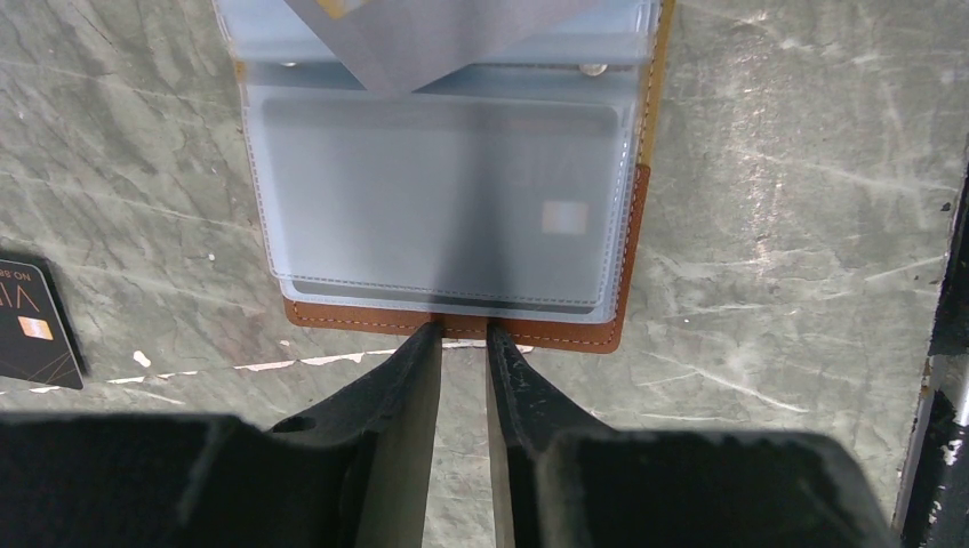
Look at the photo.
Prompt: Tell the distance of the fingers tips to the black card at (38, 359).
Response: about 0.164 metres

